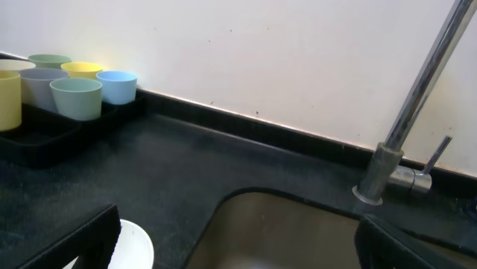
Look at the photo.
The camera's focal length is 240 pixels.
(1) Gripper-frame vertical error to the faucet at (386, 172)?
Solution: 5.8 inches down
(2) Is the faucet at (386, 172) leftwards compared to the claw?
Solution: no
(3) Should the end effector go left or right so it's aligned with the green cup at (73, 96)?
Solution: left
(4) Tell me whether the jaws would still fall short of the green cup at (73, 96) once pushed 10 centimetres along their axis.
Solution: yes
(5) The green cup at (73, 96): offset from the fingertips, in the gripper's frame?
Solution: 10.6 inches to the left, then 2.1 inches down, then 11.7 inches forward
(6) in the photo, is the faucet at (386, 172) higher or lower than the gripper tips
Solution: higher
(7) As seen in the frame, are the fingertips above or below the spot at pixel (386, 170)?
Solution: below
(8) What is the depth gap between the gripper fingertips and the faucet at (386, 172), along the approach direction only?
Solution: 8.9 inches
